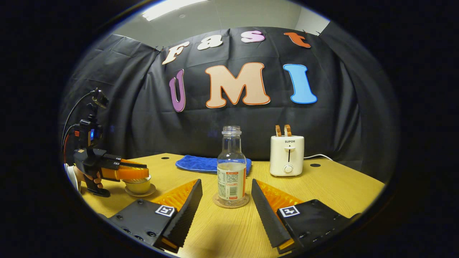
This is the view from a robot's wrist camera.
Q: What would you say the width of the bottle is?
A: 55 mm
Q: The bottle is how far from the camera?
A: 203 mm
